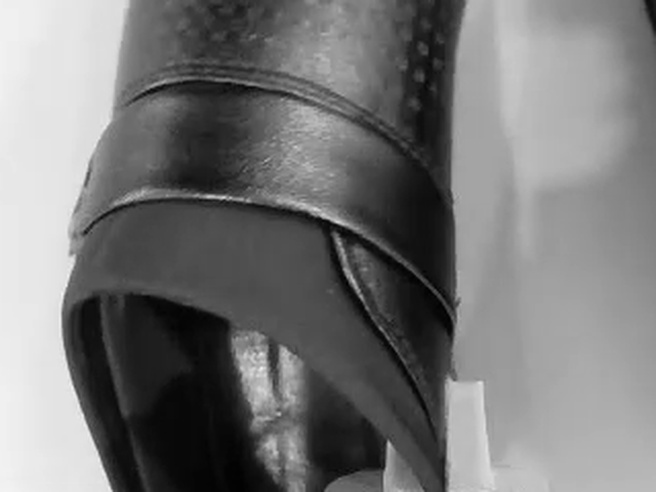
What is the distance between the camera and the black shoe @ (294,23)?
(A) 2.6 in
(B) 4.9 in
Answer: (B) 4.9 in
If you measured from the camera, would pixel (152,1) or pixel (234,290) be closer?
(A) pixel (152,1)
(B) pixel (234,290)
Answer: (B) pixel (234,290)
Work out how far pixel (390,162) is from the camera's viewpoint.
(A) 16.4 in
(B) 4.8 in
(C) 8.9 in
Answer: (B) 4.8 in
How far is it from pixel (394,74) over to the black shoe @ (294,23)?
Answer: 0.8 in
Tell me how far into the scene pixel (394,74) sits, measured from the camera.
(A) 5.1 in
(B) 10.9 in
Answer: (A) 5.1 in
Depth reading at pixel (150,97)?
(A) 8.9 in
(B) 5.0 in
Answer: (B) 5.0 in
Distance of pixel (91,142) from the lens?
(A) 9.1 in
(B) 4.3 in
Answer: (A) 9.1 in
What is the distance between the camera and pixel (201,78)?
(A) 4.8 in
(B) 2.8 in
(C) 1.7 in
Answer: (A) 4.8 in
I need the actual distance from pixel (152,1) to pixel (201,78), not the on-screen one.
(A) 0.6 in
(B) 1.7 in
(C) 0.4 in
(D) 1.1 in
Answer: (D) 1.1 in
